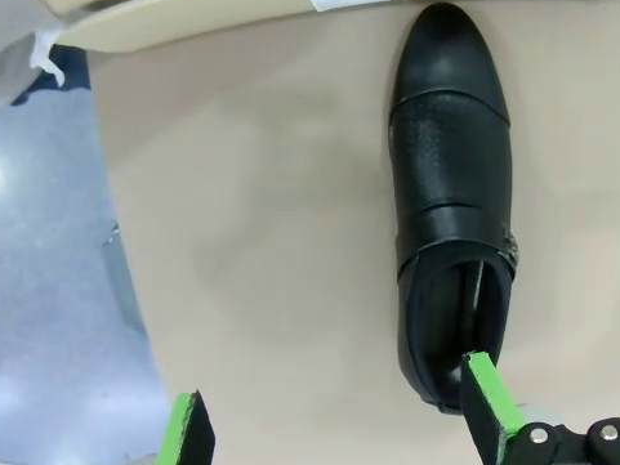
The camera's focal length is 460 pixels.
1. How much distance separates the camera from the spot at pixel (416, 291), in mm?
269 millimeters
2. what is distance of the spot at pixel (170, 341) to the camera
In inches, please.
15 inches
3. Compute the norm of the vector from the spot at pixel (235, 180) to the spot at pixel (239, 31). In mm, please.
111 millimeters
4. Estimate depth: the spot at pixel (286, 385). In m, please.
0.39 meters
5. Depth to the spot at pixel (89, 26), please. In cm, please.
21 centimeters
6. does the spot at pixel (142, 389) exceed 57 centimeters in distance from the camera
yes
